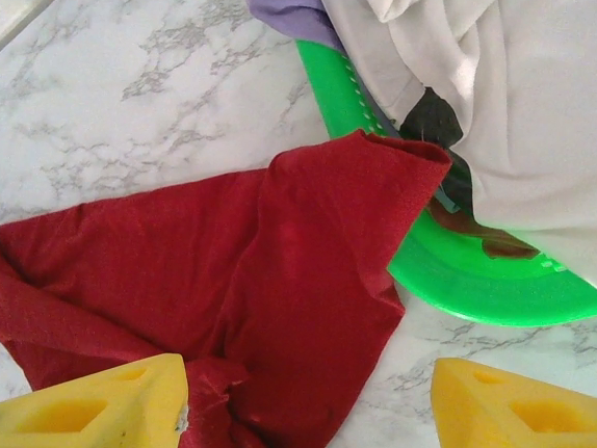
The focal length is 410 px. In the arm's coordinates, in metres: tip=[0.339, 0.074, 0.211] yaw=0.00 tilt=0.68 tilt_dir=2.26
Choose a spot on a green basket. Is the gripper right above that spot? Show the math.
Green basket: at (474, 284)
Spot straight below the gripper: (447, 295)
Offset right in the picture ≈ 0.025 m
Offset up in the picture ≈ 0.014 m
Picture right, in the arm's axes = (cos(yaw), sin(yaw)) = (cos(0.00), sin(0.00)) = (1.000, 0.000)
Picture up, in the arm's axes = (-sin(yaw), cos(yaw)) = (0.000, 1.000)
Move = offset right × picture right + offset up × picture up = 0.025 × (1.000, 0.000) + 0.014 × (0.000, 1.000) = (0.025, 0.014) m
New position = tip + move = (0.339, 0.074) + (0.025, 0.014) = (0.364, 0.088) m
Length of the move = √(0.025² + 0.014²) = 0.029 m
Lined up (within 0.02 m)? 0.029 ≥ 0.02, so no
